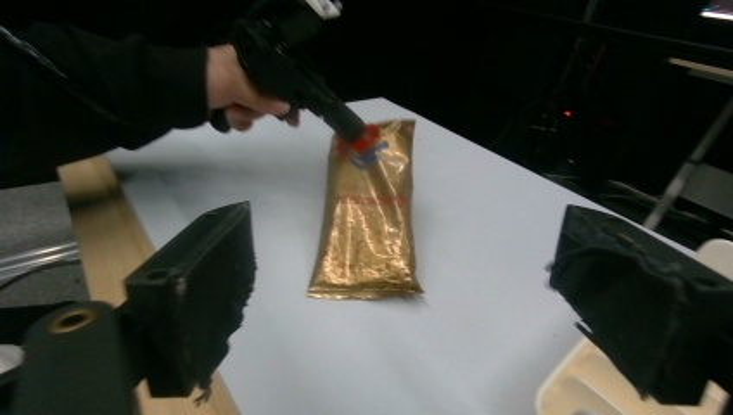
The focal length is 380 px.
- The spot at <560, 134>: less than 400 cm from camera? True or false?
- true
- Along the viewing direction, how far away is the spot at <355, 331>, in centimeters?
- around 28.7 cm
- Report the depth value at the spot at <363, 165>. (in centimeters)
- around 36.6 cm
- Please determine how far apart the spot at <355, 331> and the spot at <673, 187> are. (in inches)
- around 66.8 in
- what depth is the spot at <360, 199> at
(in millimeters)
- around 355 mm
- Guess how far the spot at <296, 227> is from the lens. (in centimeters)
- around 38.5 cm
